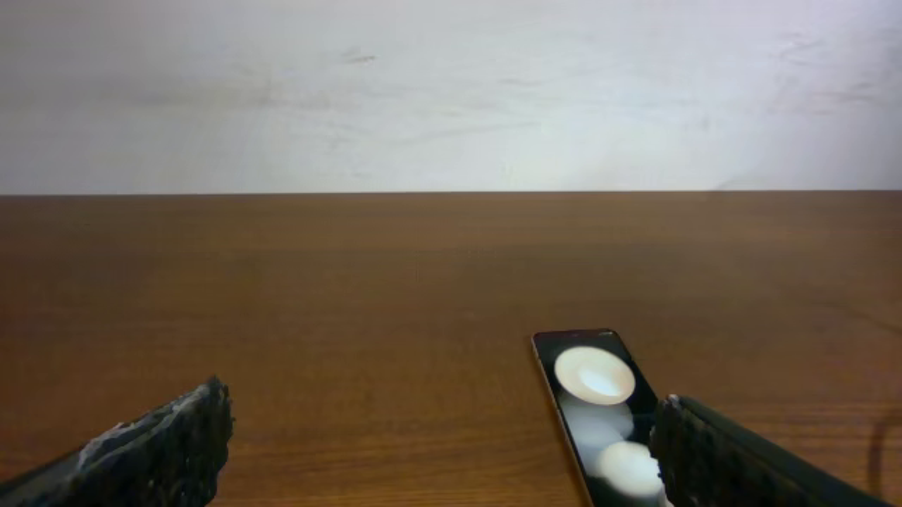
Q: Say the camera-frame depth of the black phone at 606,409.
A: About 11.9 inches.
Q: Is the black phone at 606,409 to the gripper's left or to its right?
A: Right.
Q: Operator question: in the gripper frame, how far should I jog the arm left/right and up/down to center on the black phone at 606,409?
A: 4.1 inches right, 6.0 inches down.
